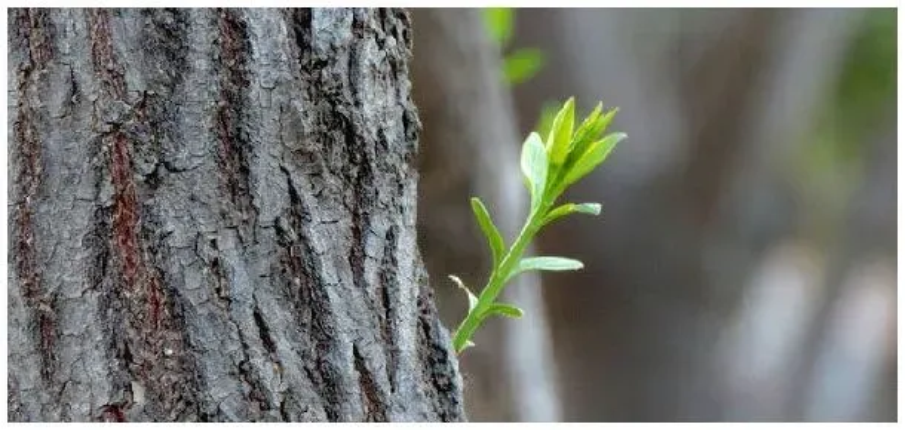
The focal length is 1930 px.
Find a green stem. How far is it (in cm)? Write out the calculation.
Pixel: (497, 279)
Edge pixels: (456, 352), (545, 205)
Size in pixels = √((545 − 456)² + (352 − 205)²) = 172 px
Actual size ≈ 4.6 cm
Depth = focal length × actual size / size in pixels = 1930 × 4.6 / 172 = 51.6 cm
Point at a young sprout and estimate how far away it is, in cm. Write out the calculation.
Pixel: (545, 193)
Edge pixels: (456, 350), (598, 104)
Size in pixels = √((598 − 456)² + (350 − 104)²) = 284 px
Actual size ≈ 7.9 cm
Depth = focal length × actual size / size in pixels = 1930 × 7.9 / 284 = 53.7 cm
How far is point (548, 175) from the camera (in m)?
0.541
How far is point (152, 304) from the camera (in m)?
0.497
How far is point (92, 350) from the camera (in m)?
0.498
